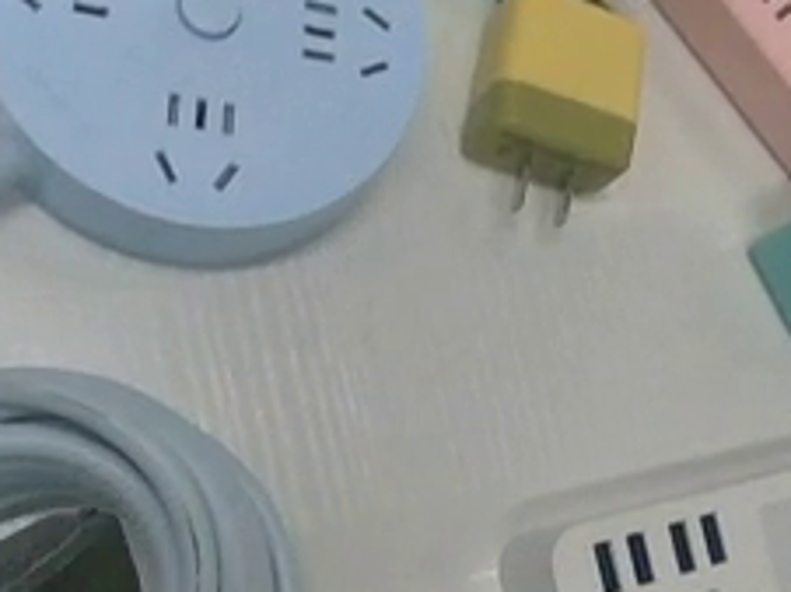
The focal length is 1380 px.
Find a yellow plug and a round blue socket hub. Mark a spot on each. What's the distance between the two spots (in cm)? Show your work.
Yellow plug: pixel (565, 61), depth ≈ 36.1 cm
Round blue socket hub: pixel (194, 1), depth ≈ 31.8 cm
Gap across the image ≈ 8.8 cm
Depth gap = 36.1 − 31.8 = 4.3 cm
Straight-line distance = √(gap across the image² + depth gap²) = √(8.8² + 4.3²) = 9.8 cm
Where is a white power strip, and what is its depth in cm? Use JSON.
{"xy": [684, 586], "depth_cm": 34.1}
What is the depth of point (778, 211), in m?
0.411
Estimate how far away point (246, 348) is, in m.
0.338
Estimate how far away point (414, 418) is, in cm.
35.2
